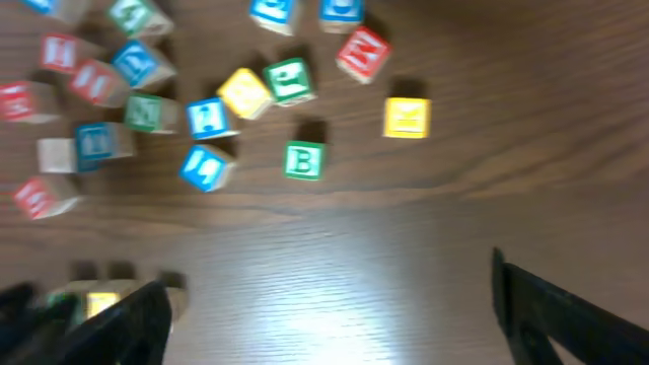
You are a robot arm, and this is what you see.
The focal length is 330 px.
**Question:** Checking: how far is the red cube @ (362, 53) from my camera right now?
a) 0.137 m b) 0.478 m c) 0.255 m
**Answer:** c

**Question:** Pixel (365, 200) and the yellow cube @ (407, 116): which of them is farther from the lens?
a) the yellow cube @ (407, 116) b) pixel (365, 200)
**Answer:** b

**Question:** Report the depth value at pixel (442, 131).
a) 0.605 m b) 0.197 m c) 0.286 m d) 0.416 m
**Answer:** c

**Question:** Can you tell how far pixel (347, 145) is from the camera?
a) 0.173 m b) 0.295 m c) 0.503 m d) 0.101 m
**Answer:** b

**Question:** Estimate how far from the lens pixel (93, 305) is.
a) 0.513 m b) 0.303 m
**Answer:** b

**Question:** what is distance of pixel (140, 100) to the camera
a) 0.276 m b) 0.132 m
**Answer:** a

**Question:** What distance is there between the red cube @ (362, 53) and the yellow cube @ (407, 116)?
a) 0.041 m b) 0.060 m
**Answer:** b

